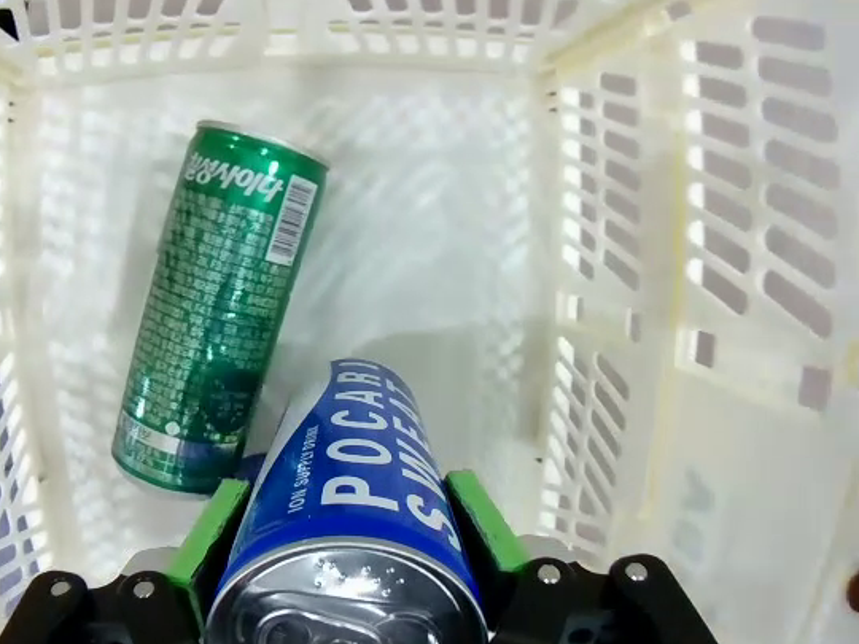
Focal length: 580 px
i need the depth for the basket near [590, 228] 209mm
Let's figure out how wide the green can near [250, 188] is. 47mm
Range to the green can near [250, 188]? 179mm
